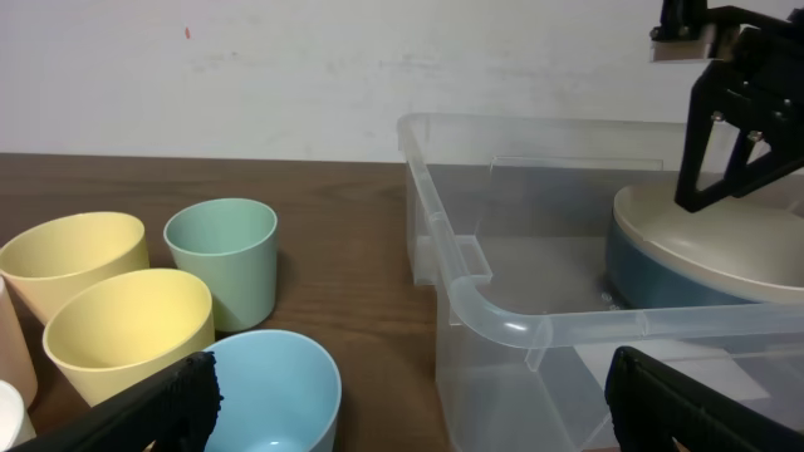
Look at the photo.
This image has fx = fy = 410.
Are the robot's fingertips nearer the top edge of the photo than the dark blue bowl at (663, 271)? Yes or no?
No.
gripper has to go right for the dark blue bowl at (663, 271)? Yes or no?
Yes.
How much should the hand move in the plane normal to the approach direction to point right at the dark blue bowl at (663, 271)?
You'd move 20.0 cm right and 9.6 cm down.
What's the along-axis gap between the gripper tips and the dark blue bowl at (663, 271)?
19.4 cm or so.
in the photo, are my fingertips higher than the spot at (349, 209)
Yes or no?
No.
